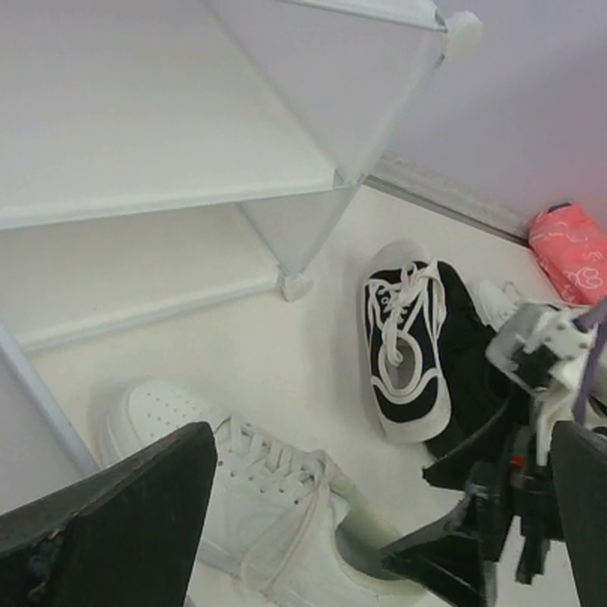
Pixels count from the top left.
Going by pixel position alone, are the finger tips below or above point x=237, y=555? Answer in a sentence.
In the photo, the finger tips are above point x=237, y=555.
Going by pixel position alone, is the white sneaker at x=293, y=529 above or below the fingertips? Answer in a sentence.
The white sneaker at x=293, y=529 appears below the fingertips in the image.
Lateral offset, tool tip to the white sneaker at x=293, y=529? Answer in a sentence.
The side-to-side move that centers the gripper on the white sneaker at x=293, y=529 is 65 millimeters to the left.
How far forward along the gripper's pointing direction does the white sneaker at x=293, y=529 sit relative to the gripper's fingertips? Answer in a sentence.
Along the tool axis, the white sneaker at x=293, y=529 sits beyond the tool tip by 95 millimeters.
